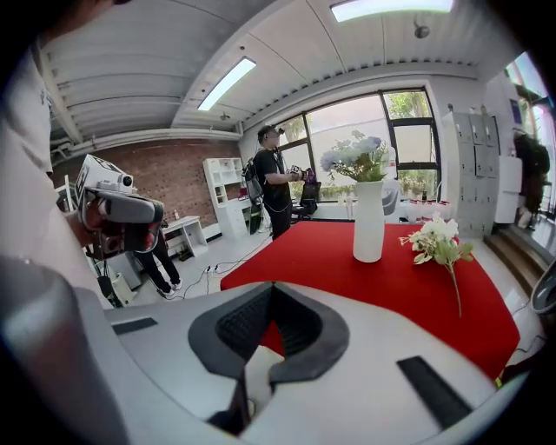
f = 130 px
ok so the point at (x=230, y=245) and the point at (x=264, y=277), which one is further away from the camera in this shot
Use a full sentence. From the camera's viewpoint, the farther of the point at (x=230, y=245) and the point at (x=264, y=277) is the point at (x=230, y=245).
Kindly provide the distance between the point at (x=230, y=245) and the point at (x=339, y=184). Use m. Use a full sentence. Measured in 3D, the distance from the point at (x=230, y=245) to the point at (x=339, y=184) is 2.81 m.
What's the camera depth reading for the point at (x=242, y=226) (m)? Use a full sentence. The distance between the lens and the point at (x=242, y=226) is 3.08 m.
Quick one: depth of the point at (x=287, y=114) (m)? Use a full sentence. The point at (x=287, y=114) lies at roughly 2.62 m from the camera.
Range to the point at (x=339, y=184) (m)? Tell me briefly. The scene depth at the point at (x=339, y=184) is 2.89 m.
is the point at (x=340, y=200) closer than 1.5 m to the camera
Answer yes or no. No
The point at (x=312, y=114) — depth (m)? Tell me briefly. The scene depth at the point at (x=312, y=114) is 2.53 m.
